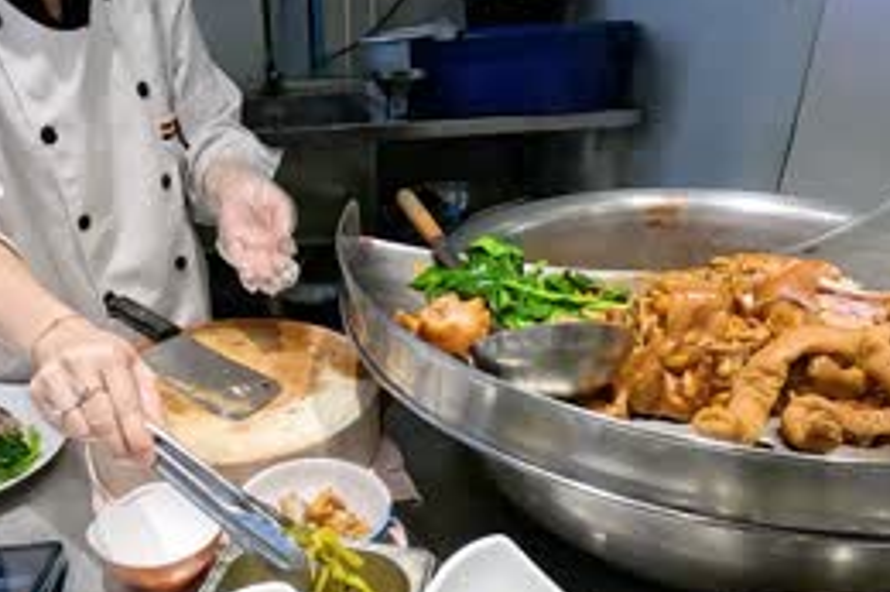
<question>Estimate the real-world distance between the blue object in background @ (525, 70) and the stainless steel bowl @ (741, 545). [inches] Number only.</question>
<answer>59.0</answer>
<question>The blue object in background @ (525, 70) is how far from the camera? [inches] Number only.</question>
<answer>72.7</answer>
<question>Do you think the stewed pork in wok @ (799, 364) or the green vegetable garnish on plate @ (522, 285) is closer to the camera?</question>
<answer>stewed pork in wok</answer>
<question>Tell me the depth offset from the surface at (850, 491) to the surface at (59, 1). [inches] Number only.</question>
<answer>17.1</answer>
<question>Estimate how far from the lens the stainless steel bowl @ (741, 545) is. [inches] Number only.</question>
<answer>22.1</answer>
